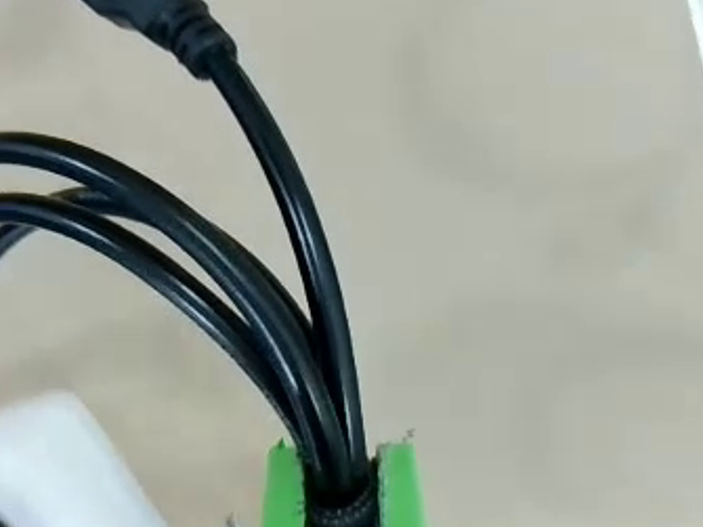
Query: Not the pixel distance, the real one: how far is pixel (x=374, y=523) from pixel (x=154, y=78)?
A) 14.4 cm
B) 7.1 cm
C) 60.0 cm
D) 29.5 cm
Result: D
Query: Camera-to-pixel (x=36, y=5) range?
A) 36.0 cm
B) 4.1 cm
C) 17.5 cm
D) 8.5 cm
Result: A
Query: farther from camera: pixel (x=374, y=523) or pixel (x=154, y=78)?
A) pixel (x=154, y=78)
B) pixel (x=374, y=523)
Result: A
